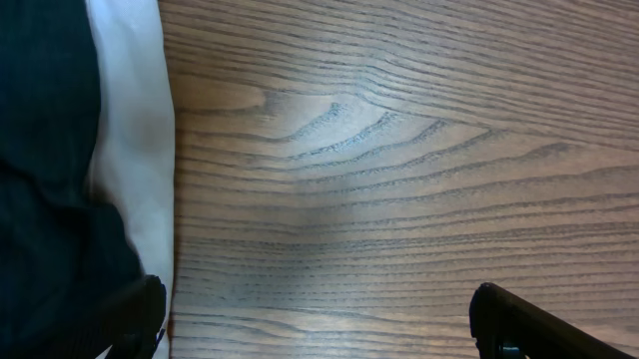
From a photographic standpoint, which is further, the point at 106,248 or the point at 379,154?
the point at 379,154

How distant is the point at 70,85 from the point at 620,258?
33.0cm

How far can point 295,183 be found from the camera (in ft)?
0.584

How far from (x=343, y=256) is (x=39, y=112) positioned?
6.12 inches

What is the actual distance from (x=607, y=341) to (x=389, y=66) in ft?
0.815

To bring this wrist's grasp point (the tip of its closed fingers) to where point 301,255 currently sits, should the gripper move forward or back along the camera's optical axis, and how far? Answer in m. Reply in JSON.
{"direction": "forward", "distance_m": 0.090}

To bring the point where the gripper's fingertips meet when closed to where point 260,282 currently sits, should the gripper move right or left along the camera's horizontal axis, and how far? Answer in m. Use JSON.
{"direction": "left", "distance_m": 0.033}

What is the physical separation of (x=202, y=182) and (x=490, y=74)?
17.2 cm

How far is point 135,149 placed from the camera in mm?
141

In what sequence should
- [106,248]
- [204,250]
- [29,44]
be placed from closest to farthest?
1. [29,44]
2. [106,248]
3. [204,250]

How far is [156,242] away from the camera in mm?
153

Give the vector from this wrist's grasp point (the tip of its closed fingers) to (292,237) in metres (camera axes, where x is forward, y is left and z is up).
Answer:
(0.087, 0.015, 0.001)

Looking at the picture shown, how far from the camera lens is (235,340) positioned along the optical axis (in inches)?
7.37

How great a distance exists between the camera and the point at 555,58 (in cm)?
18.9

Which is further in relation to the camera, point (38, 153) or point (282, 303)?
point (282, 303)

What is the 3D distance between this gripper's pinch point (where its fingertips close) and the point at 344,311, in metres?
0.110

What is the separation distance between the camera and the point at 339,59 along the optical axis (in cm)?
17.1

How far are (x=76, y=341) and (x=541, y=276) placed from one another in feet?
0.809

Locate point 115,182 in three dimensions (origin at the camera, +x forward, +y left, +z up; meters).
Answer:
(0.142, 0.090, -0.001)

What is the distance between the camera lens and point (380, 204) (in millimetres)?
187

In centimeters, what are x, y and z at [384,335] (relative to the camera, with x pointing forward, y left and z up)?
(20.1, -4.0, -9.7)

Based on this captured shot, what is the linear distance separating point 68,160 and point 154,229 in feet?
0.148

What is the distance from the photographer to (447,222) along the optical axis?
19.6cm

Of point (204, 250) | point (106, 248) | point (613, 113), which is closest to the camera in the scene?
point (106, 248)

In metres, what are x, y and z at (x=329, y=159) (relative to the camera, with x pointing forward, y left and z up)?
(0.179, -0.005, 0.012)

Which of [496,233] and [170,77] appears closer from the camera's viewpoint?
[170,77]

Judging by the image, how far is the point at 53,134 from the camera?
12.6 cm
